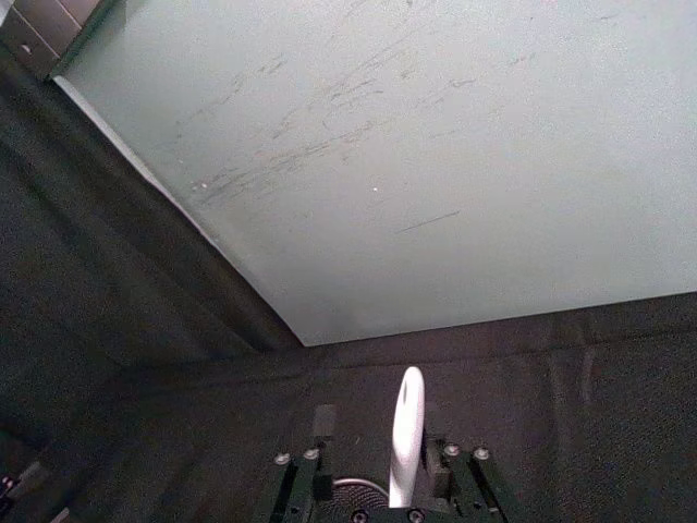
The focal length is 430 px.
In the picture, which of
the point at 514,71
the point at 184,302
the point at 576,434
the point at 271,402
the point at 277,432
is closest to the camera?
the point at 576,434

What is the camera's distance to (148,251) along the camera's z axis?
0.88 m

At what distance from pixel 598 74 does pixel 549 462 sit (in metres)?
0.45

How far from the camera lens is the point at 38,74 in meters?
0.73

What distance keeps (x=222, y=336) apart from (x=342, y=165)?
515mm

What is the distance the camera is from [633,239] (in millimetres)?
628

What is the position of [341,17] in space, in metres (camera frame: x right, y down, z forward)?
(-0.008, -0.318, 0.554)

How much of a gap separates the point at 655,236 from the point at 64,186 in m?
0.99

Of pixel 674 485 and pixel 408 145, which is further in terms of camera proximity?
pixel 408 145

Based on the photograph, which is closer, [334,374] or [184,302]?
[334,374]

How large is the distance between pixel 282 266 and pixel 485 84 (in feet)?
1.79

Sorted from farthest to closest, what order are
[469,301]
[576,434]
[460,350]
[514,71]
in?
1. [469,301]
2. [514,71]
3. [460,350]
4. [576,434]

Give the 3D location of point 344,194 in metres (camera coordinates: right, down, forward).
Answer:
(-0.005, -0.118, 0.743)

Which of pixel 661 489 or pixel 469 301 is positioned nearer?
pixel 661 489

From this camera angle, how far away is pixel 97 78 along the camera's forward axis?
2.454ft

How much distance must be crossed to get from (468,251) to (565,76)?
30.7 centimetres

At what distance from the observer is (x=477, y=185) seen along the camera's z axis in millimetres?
652

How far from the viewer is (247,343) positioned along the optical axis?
100.8 cm

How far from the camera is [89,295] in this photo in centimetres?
83.5

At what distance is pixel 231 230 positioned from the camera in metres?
0.90

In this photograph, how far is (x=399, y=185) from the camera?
2.284 feet

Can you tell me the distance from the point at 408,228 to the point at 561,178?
0.820 ft

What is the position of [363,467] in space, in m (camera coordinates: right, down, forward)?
(0.013, 0.177, 0.367)
